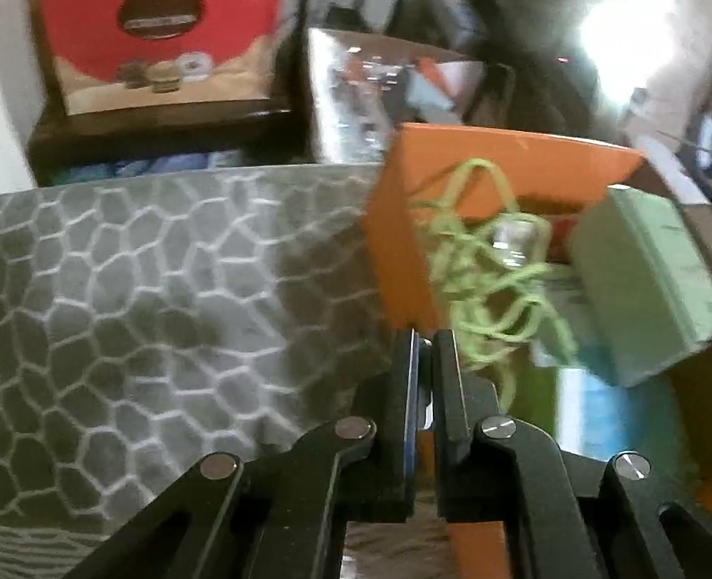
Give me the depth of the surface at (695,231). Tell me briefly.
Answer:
Roughly 272 millimeters from the viewpoint.
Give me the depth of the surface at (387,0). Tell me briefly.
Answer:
Roughly 912 millimeters from the viewpoint.
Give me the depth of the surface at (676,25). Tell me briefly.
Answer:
Roughly 654 millimeters from the viewpoint.
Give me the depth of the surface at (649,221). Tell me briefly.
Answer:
Roughly 241 millimeters from the viewpoint.
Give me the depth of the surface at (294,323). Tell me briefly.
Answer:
Roughly 268 millimeters from the viewpoint.
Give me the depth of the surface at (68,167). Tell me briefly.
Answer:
Roughly 558 millimeters from the viewpoint.
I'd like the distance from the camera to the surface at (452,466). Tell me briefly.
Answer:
74 millimeters from the camera.
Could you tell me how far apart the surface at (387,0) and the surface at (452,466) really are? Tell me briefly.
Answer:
It's about 1129 millimeters.
